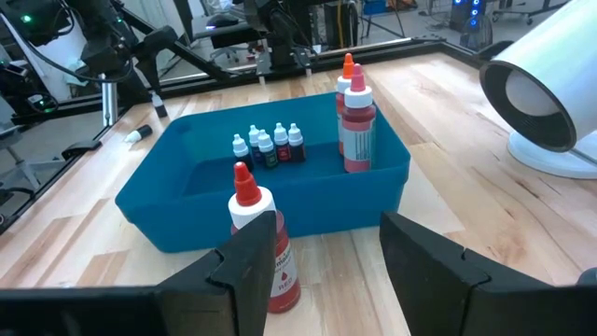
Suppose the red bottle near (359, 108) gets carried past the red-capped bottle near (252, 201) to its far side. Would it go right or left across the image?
Left.
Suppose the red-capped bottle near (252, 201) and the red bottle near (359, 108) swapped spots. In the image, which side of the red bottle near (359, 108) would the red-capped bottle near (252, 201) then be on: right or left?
Right.
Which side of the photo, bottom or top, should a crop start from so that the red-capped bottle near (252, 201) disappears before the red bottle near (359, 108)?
Bottom.
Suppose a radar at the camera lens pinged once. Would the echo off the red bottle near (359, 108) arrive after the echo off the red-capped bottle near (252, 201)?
Yes.
